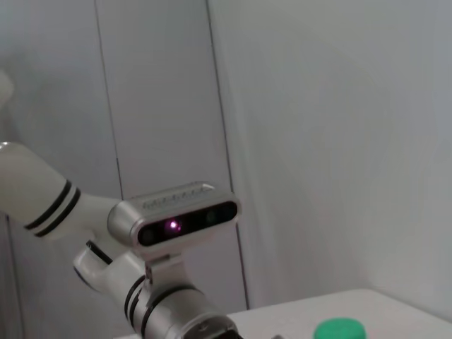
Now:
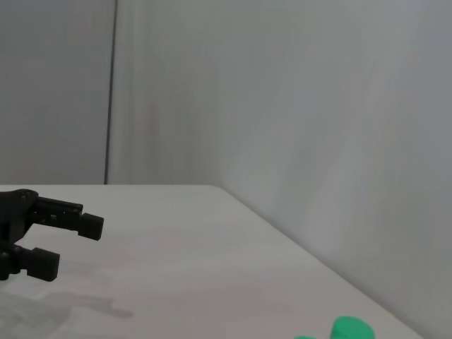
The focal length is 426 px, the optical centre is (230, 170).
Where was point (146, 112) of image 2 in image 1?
[280, 227]
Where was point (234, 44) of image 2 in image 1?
[352, 146]
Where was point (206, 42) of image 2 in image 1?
[324, 151]
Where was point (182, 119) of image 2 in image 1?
[317, 226]
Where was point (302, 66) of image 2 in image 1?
[430, 150]
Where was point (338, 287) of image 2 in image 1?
out of view
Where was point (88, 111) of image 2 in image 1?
[227, 238]
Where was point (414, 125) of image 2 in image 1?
out of view
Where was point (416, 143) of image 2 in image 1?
out of view
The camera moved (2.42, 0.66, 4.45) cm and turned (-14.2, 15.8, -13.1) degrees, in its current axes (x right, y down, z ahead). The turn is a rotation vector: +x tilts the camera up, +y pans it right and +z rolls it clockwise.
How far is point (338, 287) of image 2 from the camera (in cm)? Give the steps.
Same point in image 1: out of view, so can't triangulate
Estimated depth ~ 51.9 cm
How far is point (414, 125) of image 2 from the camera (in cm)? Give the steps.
Same point in image 1: out of view, so can't triangulate
Estimated depth ~ 45.8 cm
